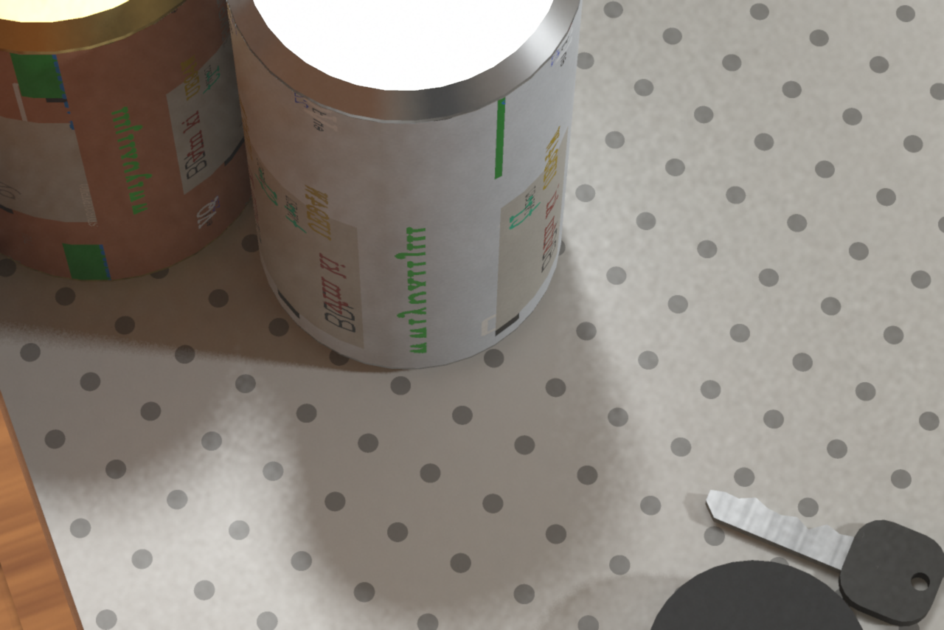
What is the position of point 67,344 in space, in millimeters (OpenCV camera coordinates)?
(-87, 6, 632)

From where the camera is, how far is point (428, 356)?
0.62 meters

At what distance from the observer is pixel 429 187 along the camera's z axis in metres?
0.55

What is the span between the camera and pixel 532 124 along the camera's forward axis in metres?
0.54

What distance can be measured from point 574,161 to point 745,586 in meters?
0.11

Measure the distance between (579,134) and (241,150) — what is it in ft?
0.27

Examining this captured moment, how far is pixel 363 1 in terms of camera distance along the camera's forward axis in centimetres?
52.7

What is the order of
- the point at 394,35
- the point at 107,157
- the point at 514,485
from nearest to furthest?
1. the point at 394,35
2. the point at 107,157
3. the point at 514,485

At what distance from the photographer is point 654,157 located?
0.65 metres

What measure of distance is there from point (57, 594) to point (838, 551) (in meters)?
0.28

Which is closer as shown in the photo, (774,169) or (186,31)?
(186,31)

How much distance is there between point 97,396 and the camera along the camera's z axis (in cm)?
62.7

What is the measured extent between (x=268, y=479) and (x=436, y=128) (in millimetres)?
122

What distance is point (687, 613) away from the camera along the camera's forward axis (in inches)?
23.36

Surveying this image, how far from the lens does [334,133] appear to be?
1.742 feet

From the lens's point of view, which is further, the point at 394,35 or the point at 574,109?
the point at 574,109

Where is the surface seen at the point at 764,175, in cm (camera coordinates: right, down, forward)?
(6.5, -3.1, 65.0)

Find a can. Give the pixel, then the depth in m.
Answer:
(407, 165), 0.538 m
